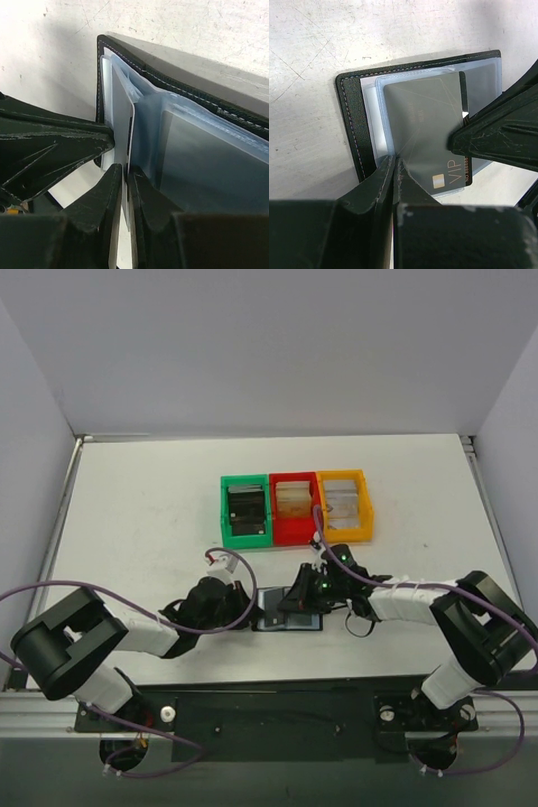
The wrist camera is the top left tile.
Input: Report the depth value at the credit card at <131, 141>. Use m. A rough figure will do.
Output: Its depth is about 0.15 meters.
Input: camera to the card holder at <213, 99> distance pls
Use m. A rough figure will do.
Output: About 0.12 meters from the camera.
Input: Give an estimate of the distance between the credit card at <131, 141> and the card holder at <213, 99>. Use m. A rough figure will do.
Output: I get 0.05 meters.
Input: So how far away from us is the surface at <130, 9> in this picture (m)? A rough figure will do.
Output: Its depth is about 0.15 meters.
